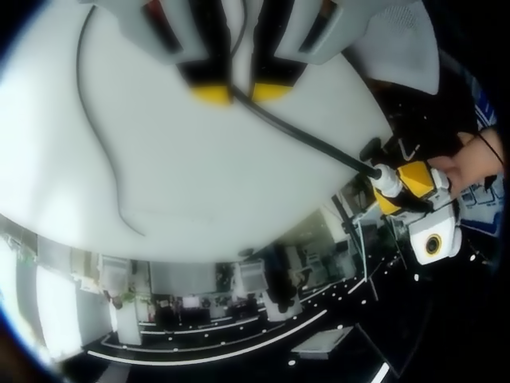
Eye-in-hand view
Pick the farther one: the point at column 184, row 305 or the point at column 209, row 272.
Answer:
the point at column 184, row 305
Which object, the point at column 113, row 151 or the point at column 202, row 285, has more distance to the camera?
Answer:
the point at column 202, row 285
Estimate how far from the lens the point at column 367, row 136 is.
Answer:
approximately 39.9 cm
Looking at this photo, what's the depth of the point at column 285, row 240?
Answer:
approximately 352.2 cm
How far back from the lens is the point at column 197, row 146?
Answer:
approximately 31.3 cm
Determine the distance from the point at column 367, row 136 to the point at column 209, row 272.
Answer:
approximately 114.0 cm
